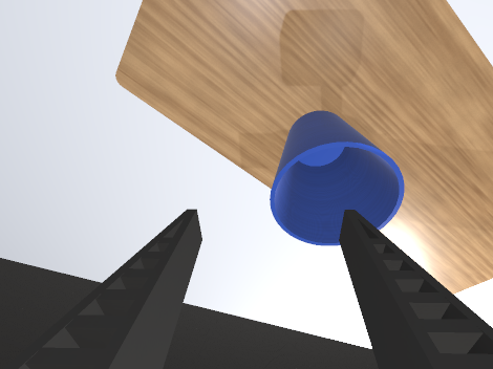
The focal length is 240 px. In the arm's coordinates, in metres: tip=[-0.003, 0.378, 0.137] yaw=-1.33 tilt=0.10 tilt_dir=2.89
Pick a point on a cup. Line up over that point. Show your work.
Cup: at (331, 179)
Where the gripper would land: (277, 116)
Error right in the image ≈ 0.052 m
Error up in the image ≈ -0.051 m
Image right, in the arm's axes = (cos(yaw), sin(yaw)) = (cos(-1.33), sin(-1.33)) = (0.238, -0.971)
Image up, in the arm's axes = (-sin(yaw), cos(yaw)) = (0.971, 0.238)
Move = error right · image right + error up · image up = 0.052 · (0.238, -0.971) + (-0.051) · (0.971, 0.238) = (-0.037, -0.063) m
Target = tip + move = (-0.003, 0.378) + (-0.037, -0.063) = (-0.040, 0.315) m
Distance to move = √((-0.037)² + (-0.063)²) = 0.073 m
Lined up to begin with (within 0.02 m)? 0.073 ≥ 0.02, so no
